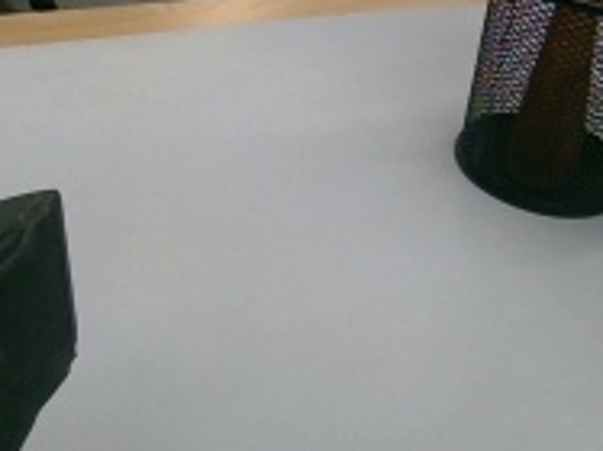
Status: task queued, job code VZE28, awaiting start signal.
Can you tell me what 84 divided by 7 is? 84 divided by 7 is 12.
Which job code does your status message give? The job code is VZE28.
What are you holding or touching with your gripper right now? I can't see my gripper holding or touching anything in this view.
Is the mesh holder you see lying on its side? No, the mesh holder is standing upright.
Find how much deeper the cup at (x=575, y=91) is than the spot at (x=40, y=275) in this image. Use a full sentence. Compared with the spot at (x=40, y=275), the cup at (x=575, y=91) is farther from the lens by 19.4 cm.
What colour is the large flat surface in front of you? The surface is light grey.
